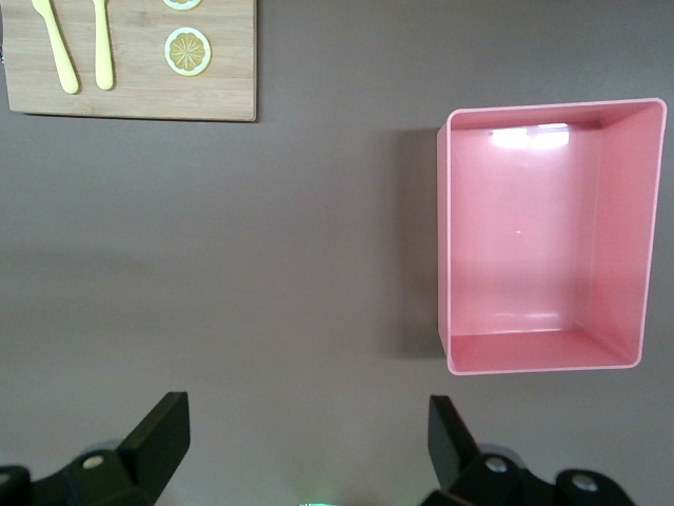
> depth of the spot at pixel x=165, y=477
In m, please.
I'd say 0.129 m.
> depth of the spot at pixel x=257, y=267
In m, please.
I'd say 0.593 m.
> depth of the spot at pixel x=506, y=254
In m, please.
I'd say 0.576 m.
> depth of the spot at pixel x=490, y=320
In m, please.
I'd say 0.596 m.
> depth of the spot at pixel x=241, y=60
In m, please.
I'd say 0.528 m.
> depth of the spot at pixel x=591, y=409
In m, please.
I'd say 0.616 m.
